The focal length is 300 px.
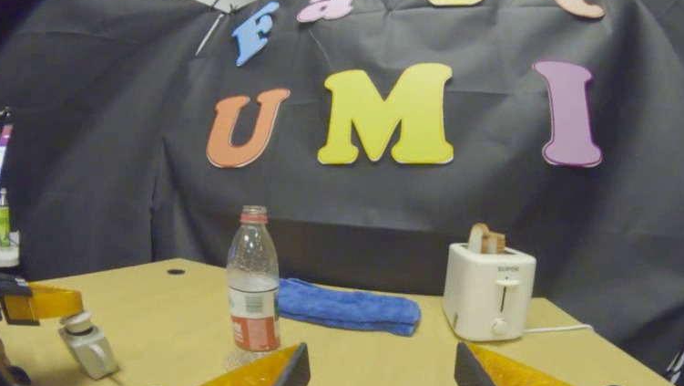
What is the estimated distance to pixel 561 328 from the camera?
1.179 ft

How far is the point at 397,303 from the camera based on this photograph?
1.787 feet

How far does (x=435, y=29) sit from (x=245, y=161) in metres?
0.760

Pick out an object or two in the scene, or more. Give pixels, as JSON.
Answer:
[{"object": "teapot lid", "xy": [78, 323]}]

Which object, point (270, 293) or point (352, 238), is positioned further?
point (352, 238)

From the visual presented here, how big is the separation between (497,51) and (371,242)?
675 millimetres

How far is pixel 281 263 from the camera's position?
2.607 ft

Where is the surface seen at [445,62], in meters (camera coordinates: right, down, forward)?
(0.266, -0.412, 0.689)

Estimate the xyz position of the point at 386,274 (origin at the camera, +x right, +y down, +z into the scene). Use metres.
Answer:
(0.106, 0.223, 0.677)

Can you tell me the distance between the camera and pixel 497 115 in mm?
593

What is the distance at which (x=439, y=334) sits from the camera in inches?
16.92

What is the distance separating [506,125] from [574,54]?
1.140ft

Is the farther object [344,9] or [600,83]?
[344,9]

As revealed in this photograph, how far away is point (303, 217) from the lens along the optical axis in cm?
77.1

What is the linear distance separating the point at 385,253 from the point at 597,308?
21.49 inches

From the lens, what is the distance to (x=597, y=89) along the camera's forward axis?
0.462m

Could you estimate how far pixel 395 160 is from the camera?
693mm

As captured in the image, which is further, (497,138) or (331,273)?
(331,273)
